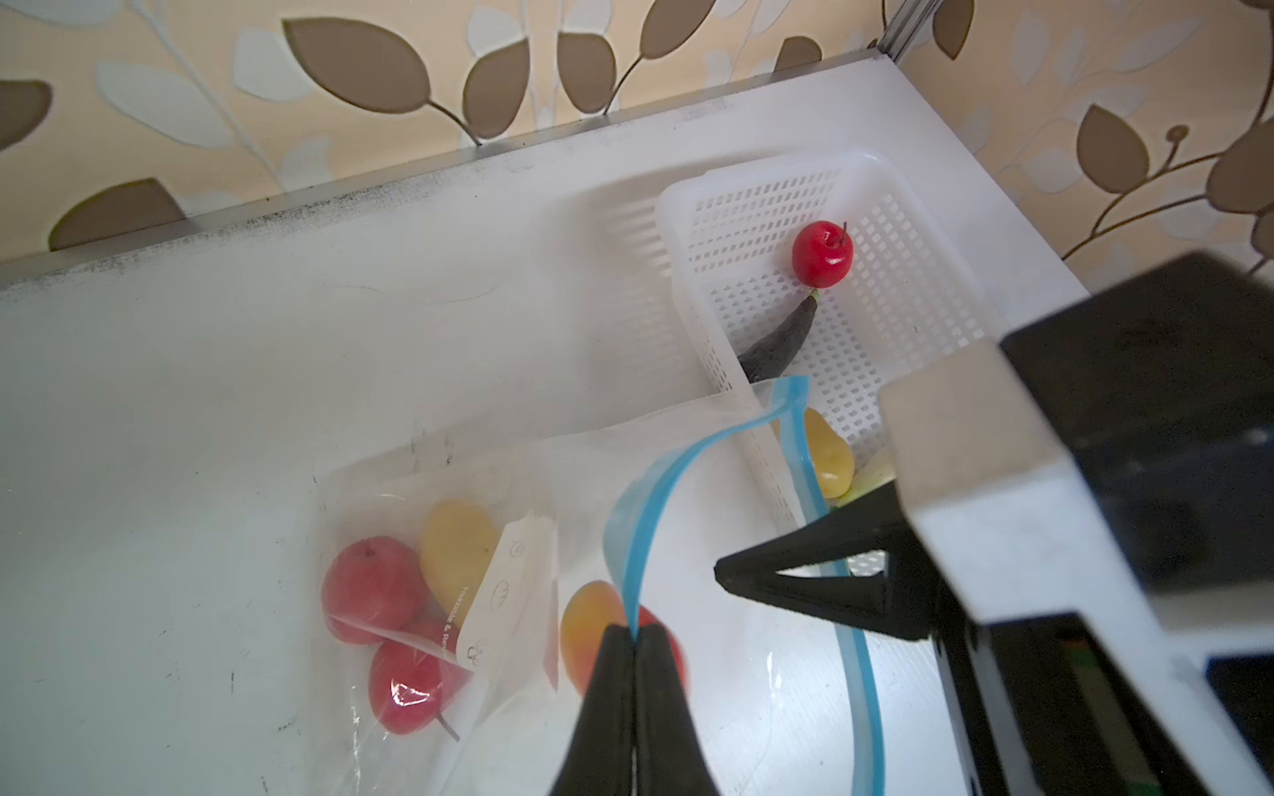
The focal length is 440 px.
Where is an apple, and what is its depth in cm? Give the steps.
Position in the image: (820, 247)
Endpoints: (792, 254), (852, 254)
Span in the image = 852 - 792 = 60 px
Real span ≈ 5.8 cm
Distance = focal length * real span / span in the image = 440 * 5.8 / 60 = 42.5 cm
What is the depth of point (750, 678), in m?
0.34
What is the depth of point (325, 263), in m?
0.40
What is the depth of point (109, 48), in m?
0.30
